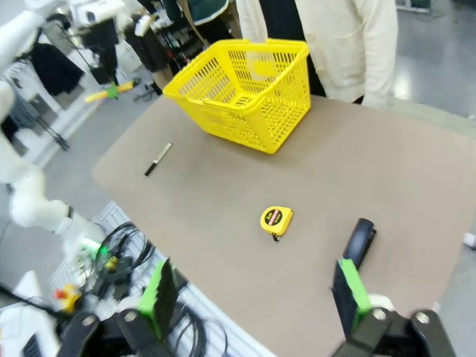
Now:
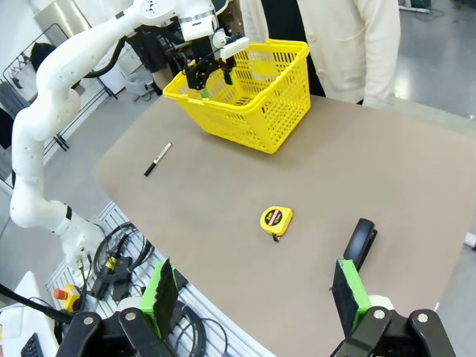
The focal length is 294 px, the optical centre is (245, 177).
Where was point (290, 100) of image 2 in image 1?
[290, 100]
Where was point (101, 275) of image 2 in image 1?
[102, 274]
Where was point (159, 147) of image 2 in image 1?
[159, 147]
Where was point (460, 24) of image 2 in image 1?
[460, 24]
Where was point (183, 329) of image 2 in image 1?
[183, 329]
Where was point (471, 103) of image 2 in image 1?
[471, 103]
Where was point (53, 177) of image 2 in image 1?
[53, 177]
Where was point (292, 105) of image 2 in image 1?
[292, 105]
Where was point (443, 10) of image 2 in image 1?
[443, 11]
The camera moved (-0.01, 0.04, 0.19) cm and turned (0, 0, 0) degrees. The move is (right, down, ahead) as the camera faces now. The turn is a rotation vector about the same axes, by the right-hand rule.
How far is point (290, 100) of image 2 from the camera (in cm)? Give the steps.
Same point in image 1: (290, 100)
Lens distortion: small
With the camera's turn undone = (290, 100) rotated by (0, 0, 0) degrees = (290, 100)
Parallax in x = 290 - 290 = 0 px, too small to triangulate
Depth ≈ 66.8 cm
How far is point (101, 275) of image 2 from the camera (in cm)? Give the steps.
Same point in image 1: (102, 274)
Lens distortion: too large to triangulate
Depth ≈ 70.6 cm
